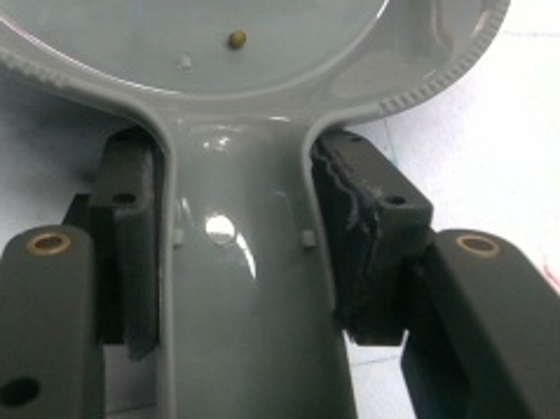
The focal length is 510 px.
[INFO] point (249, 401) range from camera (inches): 3
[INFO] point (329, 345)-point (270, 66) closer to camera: point (329, 345)
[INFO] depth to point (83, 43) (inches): 4
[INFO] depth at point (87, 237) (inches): 3
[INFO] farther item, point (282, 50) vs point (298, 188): point (282, 50)
